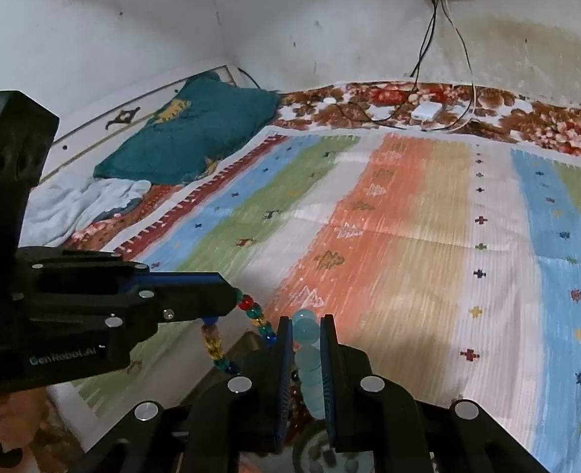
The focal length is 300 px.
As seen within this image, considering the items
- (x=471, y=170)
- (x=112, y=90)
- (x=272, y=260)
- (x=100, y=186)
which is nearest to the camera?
(x=272, y=260)

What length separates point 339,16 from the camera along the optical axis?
0.90 m

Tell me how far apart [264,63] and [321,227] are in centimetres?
105.5

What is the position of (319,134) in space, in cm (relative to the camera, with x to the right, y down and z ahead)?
(8.0, -29.0, 82.9)

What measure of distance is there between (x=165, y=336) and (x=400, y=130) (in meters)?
0.72

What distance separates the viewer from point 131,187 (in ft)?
2.46

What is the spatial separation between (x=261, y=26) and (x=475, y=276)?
1268 mm

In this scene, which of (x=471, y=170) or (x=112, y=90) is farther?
(x=112, y=90)

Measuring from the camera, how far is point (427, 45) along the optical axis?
2.660 feet

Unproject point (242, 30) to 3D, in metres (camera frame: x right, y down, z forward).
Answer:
(-0.229, -0.926, 1.121)

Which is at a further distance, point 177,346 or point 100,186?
point 100,186

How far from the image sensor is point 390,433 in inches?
2.22

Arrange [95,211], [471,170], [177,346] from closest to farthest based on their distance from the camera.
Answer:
[177,346] < [471,170] < [95,211]

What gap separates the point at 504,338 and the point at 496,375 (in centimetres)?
4.7

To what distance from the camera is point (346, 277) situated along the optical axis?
36.3 centimetres

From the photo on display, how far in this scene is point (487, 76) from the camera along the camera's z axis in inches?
29.81

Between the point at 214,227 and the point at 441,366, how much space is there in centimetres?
42.2

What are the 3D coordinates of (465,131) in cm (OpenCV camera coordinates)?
(45.6, -28.5, 67.2)

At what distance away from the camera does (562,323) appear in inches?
8.67

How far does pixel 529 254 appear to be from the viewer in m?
0.31

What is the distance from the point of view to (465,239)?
36.8 centimetres

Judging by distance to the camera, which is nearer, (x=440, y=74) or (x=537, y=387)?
(x=537, y=387)
